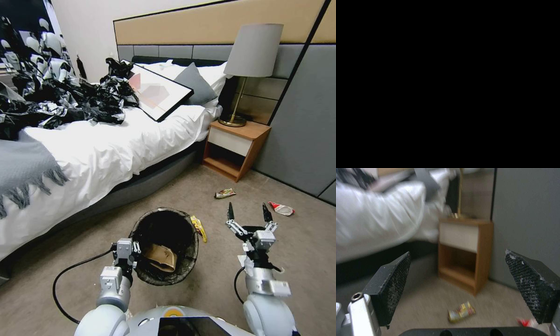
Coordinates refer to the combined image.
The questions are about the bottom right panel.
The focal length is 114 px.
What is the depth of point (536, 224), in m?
0.780
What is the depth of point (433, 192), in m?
0.925
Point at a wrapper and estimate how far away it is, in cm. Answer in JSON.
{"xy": [462, 312], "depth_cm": 65.7}
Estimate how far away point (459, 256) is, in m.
1.077
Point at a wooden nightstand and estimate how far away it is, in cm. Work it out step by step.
Position in the image: (464, 254)
Endpoints: (438, 251), (490, 257)
Span in the image = sqrt((490 - 438)^2 + (257 - 251)^2) = 52 px
Physical span ≈ 45.1 cm
Distance from the camera = focal length * physical span / span in the image = 114 * 45.1 / 52 = 98.9 cm
